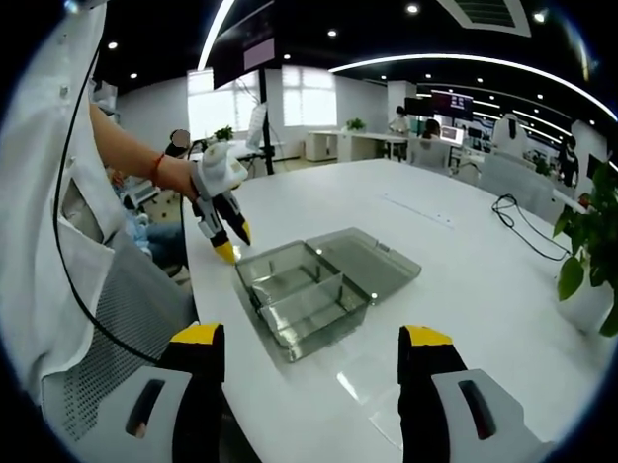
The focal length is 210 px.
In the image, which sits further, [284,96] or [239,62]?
[284,96]

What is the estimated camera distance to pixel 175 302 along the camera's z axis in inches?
9.66

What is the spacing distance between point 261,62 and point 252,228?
74.3 cm

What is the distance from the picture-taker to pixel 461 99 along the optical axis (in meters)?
1.655

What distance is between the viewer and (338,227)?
46.9 cm

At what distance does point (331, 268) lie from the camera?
0.941 feet

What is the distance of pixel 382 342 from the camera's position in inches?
8.54

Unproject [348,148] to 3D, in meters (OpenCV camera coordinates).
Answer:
(0.779, -1.651, 3.876)

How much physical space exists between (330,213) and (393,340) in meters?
0.371

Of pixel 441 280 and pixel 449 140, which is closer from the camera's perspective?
pixel 441 280

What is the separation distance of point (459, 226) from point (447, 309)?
12.48 inches

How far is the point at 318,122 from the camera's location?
5254 mm

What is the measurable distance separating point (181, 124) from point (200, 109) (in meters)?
0.574

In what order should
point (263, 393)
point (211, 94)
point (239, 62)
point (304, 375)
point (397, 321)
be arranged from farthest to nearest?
point (211, 94) → point (239, 62) → point (397, 321) → point (304, 375) → point (263, 393)

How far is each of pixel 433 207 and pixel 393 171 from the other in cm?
47.8

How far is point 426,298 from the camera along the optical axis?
26.7 centimetres

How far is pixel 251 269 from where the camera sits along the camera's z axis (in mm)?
305

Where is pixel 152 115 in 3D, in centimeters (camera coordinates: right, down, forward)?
(-363.7, -272.8, 327.4)

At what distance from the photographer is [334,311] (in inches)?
10.41

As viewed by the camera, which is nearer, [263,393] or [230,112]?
[263,393]

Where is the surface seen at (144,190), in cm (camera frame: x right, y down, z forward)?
(-227.1, -58.4, 220.2)

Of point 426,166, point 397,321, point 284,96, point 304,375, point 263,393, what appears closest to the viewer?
point 263,393

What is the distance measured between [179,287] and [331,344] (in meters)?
0.245
